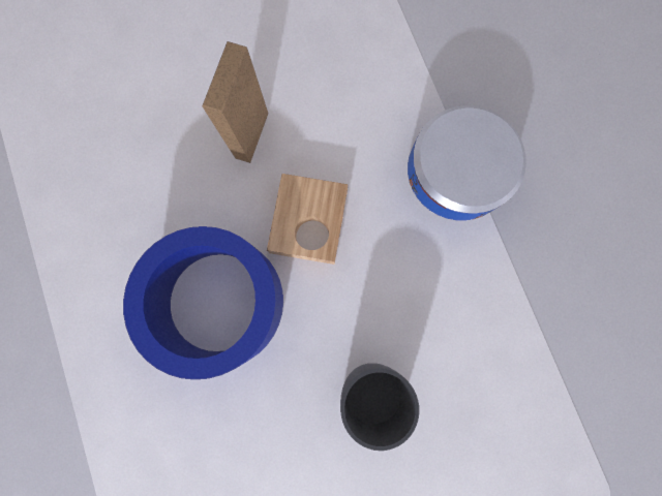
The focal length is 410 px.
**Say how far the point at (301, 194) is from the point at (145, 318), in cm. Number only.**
14.3

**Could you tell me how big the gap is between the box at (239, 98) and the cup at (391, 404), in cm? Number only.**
18.4

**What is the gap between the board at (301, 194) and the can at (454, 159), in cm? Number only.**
5.0

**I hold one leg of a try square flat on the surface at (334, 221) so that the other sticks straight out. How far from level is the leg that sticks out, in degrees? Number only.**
89

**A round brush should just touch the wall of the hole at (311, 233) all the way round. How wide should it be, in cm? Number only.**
2.7

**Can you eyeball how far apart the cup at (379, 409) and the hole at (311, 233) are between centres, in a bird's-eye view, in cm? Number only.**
13.1

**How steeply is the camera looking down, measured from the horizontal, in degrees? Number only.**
81

